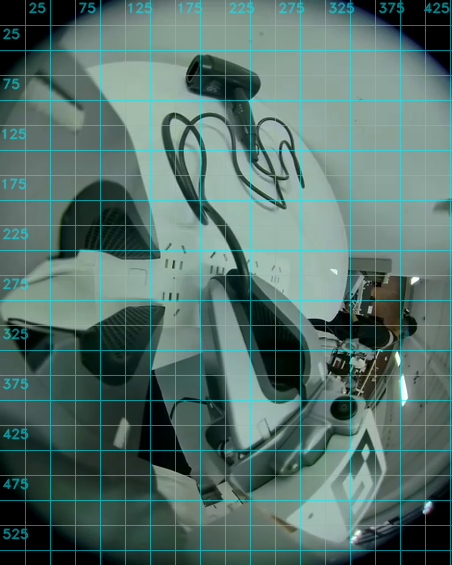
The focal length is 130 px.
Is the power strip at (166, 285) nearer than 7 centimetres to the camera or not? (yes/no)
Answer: No.
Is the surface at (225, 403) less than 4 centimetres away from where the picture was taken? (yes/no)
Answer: No.
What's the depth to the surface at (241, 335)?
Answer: 8.4 centimetres.
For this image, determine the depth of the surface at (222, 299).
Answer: 9.2 centimetres.
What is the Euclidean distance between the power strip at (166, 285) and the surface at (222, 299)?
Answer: 6.5 centimetres.
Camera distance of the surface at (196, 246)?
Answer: 13.7 centimetres.
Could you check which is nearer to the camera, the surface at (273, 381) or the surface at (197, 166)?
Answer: The surface at (273, 381).
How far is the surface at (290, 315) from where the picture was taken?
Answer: 10.7 centimetres.
